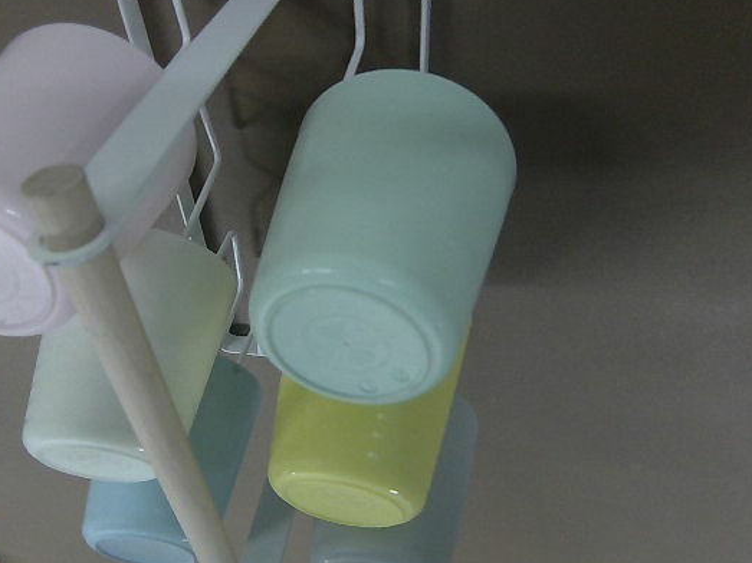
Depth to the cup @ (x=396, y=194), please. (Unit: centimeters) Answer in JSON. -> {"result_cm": 17.3}
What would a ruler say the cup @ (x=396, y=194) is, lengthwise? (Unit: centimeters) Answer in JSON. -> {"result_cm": 10.1}
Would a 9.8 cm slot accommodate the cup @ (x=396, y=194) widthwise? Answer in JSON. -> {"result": true}
